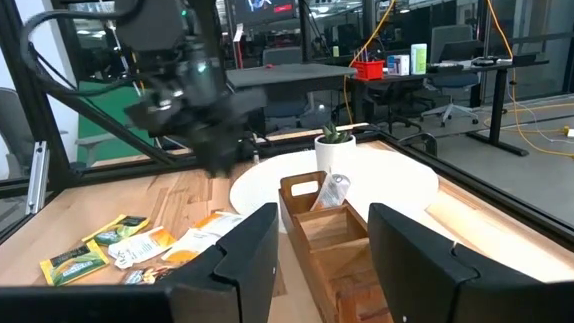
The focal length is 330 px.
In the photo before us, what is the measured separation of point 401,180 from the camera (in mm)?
564

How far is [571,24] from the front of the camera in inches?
163.72

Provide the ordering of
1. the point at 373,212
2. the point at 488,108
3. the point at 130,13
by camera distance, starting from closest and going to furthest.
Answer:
the point at 373,212
the point at 130,13
the point at 488,108

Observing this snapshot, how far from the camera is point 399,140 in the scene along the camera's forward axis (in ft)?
2.374

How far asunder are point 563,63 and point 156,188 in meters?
5.693

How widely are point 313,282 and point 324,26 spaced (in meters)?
3.604

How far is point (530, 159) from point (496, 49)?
1632 mm

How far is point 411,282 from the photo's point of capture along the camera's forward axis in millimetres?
74

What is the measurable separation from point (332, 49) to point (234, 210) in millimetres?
3396

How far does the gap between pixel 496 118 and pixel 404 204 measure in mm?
3058

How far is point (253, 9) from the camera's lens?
131.2 centimetres

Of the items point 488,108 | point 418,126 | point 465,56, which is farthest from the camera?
point 488,108

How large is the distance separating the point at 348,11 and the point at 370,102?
1261 mm

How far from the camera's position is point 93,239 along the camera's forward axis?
1.590 feet

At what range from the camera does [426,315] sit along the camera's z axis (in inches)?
2.68

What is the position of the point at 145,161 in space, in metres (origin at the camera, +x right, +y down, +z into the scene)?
(-0.331, 0.000, 0.767)

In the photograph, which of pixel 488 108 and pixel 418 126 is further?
pixel 488 108

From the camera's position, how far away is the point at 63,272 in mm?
414

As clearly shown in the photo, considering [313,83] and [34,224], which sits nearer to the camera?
[34,224]

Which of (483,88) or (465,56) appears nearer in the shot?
(465,56)

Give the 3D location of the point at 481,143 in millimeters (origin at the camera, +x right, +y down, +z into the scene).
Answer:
(1855, -172, 3007)

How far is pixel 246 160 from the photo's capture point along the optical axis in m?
0.759

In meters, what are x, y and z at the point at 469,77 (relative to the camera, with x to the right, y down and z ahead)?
(1.591, -0.733, 2.750)
